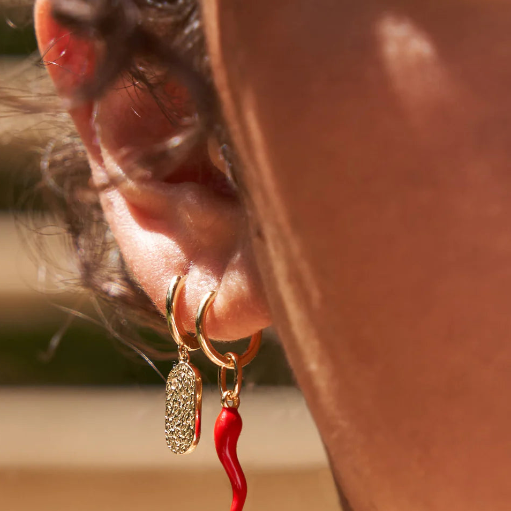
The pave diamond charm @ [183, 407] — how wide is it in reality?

5 millimetres

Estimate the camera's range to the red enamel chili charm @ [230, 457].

141 millimetres

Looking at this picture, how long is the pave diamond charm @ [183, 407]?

13 millimetres

